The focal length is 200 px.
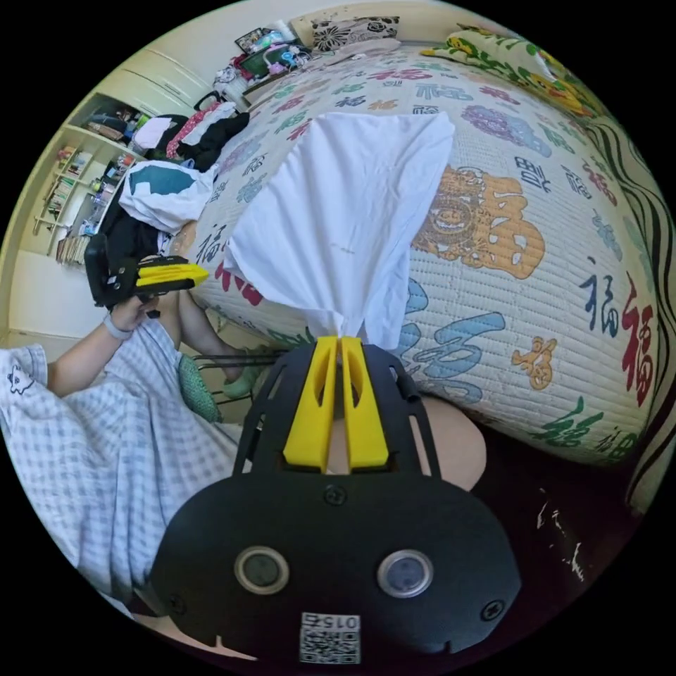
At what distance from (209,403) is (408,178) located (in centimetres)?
46.2

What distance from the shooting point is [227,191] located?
33.6 cm

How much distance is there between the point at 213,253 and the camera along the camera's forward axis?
0.314 meters

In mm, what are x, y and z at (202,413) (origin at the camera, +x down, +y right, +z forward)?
(134, -258, 309)

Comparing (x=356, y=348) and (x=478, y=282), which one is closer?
(x=356, y=348)

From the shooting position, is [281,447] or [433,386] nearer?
[281,447]

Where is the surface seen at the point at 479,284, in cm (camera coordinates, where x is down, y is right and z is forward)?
(-5.6, 13.6, 15.5)

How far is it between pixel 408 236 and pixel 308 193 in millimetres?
140

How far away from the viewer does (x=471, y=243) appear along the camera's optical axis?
0.523 feet

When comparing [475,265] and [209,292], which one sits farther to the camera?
[209,292]

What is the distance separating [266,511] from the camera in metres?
0.039

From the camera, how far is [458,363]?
0.168 meters

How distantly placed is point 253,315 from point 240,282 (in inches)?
2.24

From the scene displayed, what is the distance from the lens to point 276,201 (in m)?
0.219

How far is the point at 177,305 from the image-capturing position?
0.393 m

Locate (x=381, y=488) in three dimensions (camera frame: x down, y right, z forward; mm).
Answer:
(40, 12, 45)

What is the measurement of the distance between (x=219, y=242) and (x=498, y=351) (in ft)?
1.514

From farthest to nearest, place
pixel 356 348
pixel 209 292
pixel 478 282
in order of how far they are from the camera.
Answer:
pixel 209 292, pixel 478 282, pixel 356 348

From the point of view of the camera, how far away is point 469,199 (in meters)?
0.159

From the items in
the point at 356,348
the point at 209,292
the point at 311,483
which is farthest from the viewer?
the point at 209,292

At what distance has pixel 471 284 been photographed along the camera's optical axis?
158 mm

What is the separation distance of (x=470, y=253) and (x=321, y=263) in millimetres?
153

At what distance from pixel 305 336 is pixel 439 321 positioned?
165 millimetres
